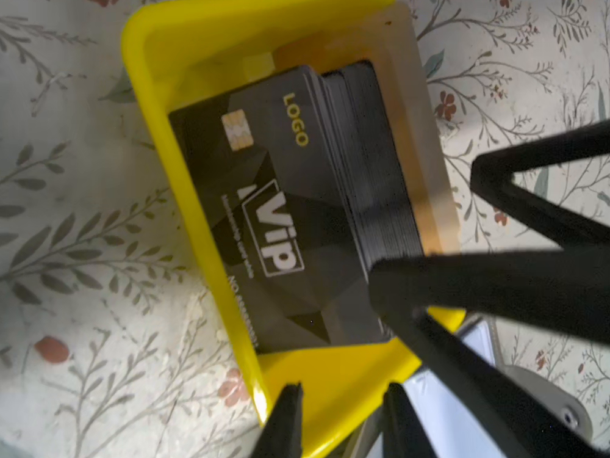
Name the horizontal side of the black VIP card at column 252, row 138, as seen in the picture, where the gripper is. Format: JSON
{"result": "right"}
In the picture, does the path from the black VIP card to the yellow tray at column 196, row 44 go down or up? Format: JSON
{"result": "up"}
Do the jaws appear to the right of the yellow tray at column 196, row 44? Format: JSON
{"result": true}
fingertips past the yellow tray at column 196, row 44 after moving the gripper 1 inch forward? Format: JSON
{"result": false}
